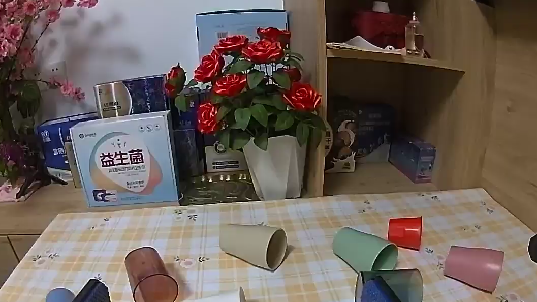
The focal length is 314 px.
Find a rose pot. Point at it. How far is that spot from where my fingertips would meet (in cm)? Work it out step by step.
Where the fingertips would meet: pixel (233, 271), depth ≈ 13.1 cm
Rose pot: pixel (274, 163), depth ≈ 72.0 cm
Ahead = object depth − fingertip depth = 72.0 − 13.1 = 58.9 cm
Right of the fingertips ≈ 9.5 cm
Down from the fingertips ≈ -9.7 cm
Straight-line distance = √(ahead² + right² + down²) = √(58.9² + 9.5² + (-9.7)²) = 60.4 cm
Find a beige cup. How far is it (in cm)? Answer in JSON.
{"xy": [254, 245], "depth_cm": 50.1}
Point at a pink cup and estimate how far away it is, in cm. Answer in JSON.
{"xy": [475, 267], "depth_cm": 38.8}
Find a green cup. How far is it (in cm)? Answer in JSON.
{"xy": [366, 250], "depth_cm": 45.5}
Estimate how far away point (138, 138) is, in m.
0.758
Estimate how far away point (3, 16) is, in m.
0.608
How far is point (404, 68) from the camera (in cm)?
91.7
